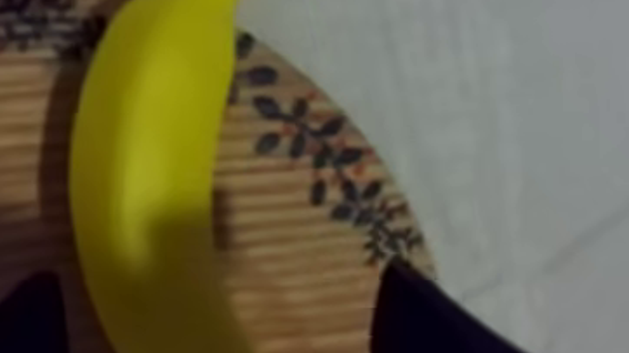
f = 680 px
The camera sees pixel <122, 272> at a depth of 146 millimetres.
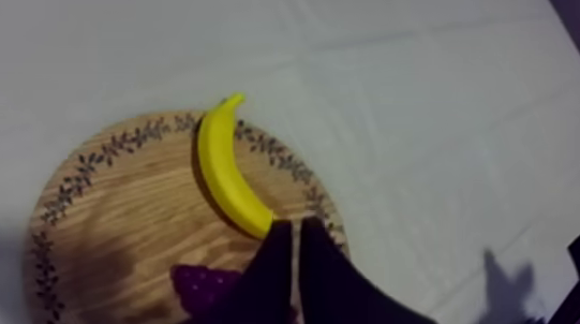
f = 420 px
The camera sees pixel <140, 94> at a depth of 420 millimetres.
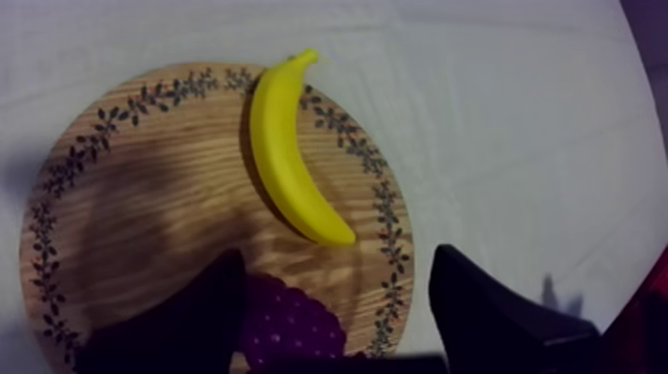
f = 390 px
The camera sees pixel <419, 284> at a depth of 341 millimetres.
